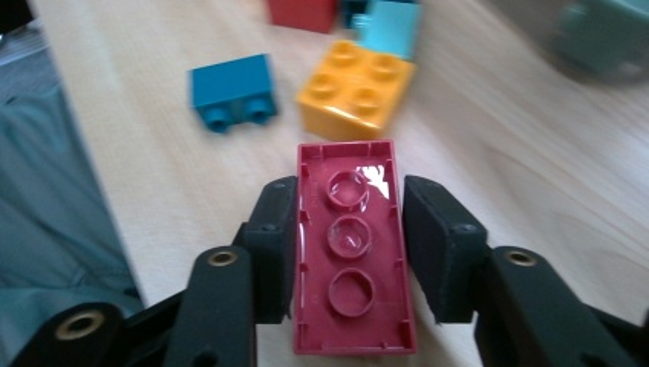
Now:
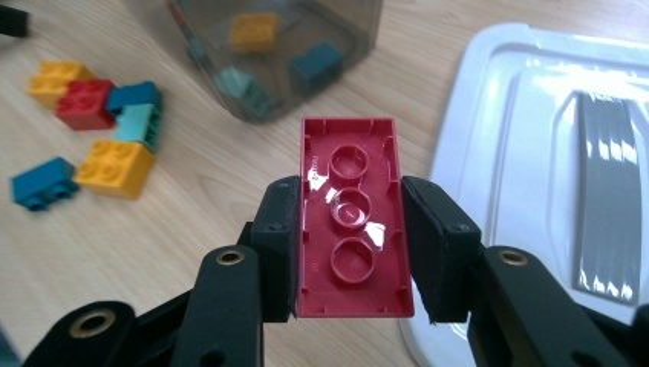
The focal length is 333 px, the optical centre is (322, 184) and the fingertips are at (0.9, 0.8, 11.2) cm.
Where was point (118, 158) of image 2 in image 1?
[376, 79]
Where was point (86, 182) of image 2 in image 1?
[316, 107]
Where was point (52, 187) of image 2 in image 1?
[250, 99]
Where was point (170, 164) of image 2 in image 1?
[430, 112]
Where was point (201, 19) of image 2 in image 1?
out of view
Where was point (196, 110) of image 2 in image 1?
[471, 38]
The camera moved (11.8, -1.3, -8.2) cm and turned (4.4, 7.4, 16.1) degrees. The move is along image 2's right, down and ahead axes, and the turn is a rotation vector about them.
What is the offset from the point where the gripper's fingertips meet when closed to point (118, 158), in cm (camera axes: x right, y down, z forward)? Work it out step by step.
Same point in image 1: (376, 79)
Lens distortion: small
With the camera's turn undone = (376, 79) rotated by (-4.4, -7.4, -16.1) degrees = (306, 102)
Disparity in x = 306 − 118 = 188 px
Pixels from centre = 306 − 322 = -16 px
Depth = (focal length × move right − pixels from centre × move ahead) ÷ disparity = (333 × 11.8 − (-16) × (-8.2)) ÷ 188 = (3929.4 − 131.2) ÷ 188 = 3798.2 ÷ 188 = 20.2 cm
Right of the camera = (x − centre x) × depth ÷ focal length = (118 − 322) × 20.2 ÷ 333 = -12.4 cm
Down from the camera = (y − centre y) × depth ÷ focal length = (158 − 184) × 20.2 ÷ 333 = -1.6 cm
From the fingertips = (right, down, depth) − fingertips = (-12.4, -1.6, 20.2) − (0.9, 0.8, 11.2) = (-13.3, -2.4, 9.0) cm
Between the fingers? no
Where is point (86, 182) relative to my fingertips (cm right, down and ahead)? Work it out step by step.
Same point in image 1: (316, 107)
Lens distortion: small
With the camera's turn undone = (316, 107) rotated by (-4.4, -7.4, -16.1) degrees = (256, 143)
Disparity in x = 256 − 86 = 170 px
Pixels from centre = 256 − 322 = -66 px
Depth = (focal length × move right − pixels from centre × move ahead) ÷ disparity = (333 × 11.8 − (-66) × (-8.2)) ÷ 170 = (3929.4 − 541.2) ÷ 170 = 3388.2 ÷ 170 = 19.9 cm
Right of the camera ≈ -14.3 cm
Down from the camera ≈ -0.1 cm
From the fingertips = (right, down, depth) − fingertips = (-14.3, -0.1, 19.9) − (0.9, 0.8, 11.2) = (-15.2, -0.9, 8.7) cm
Between the fingers? no
